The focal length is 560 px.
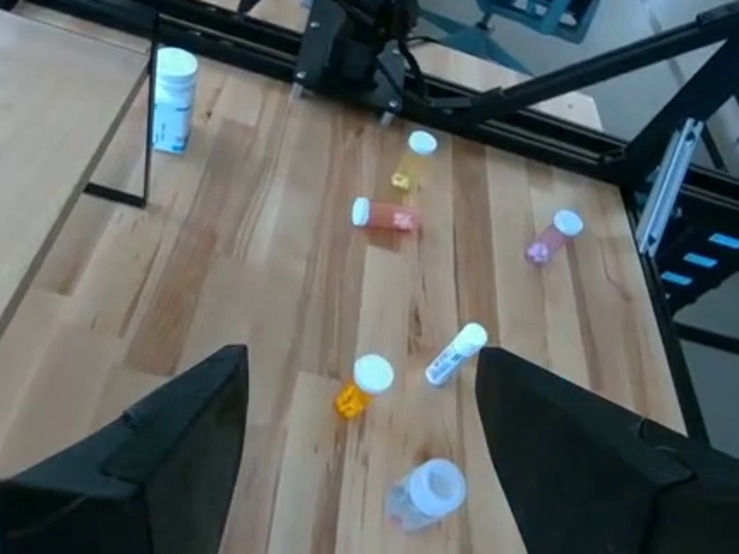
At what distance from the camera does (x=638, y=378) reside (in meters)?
0.544

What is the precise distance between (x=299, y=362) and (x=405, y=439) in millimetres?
100

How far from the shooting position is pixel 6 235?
0.819ft

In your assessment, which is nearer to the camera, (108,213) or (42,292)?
(42,292)

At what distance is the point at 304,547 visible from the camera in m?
0.357

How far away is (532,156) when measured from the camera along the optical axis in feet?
2.277

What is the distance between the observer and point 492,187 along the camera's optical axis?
640 mm

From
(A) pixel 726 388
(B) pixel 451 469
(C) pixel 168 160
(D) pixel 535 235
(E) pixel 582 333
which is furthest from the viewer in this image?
(A) pixel 726 388

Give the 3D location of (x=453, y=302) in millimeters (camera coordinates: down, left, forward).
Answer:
(24, -76, 521)

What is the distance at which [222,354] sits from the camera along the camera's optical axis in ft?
0.325

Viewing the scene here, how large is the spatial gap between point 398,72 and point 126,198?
334 millimetres

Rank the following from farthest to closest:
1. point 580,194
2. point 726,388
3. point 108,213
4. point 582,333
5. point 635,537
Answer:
point 726,388
point 580,194
point 582,333
point 108,213
point 635,537

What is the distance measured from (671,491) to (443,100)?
63.5cm

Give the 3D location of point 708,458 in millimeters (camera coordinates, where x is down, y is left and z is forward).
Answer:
(21, -40, 68)

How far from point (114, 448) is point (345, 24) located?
600 mm

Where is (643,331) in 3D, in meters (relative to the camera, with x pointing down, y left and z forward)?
(0.055, -0.275, 0.583)

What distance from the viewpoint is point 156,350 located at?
1.306 ft

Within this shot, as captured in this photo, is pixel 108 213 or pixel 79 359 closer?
pixel 79 359

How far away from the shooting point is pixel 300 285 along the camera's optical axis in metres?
0.474

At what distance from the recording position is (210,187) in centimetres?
50.2

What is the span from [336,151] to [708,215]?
19.58 inches

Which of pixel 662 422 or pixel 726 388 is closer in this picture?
pixel 662 422

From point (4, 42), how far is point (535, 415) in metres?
0.374
